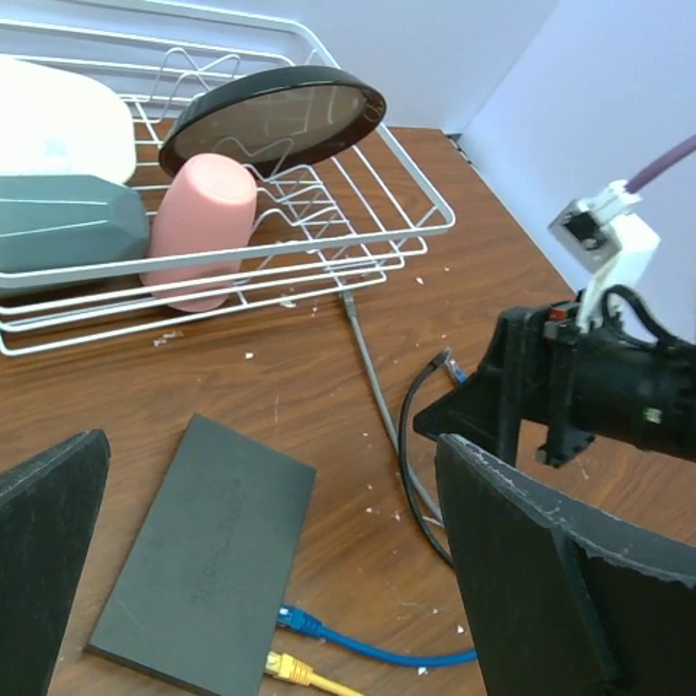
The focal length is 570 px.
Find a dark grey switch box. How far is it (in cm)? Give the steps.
Position in the image: (193, 605)
Endpoints: (140, 530), (283, 595)
Apparent span = √((283 - 140)² + (595 - 530)²) = 157 px
True span ≈ 9.8 cm
Depth = focal length · true span / apparent span = 570 · 9.8 / 157 = 35.6 cm
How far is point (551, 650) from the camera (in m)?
0.082
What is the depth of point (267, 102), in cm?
43.9
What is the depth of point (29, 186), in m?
0.360
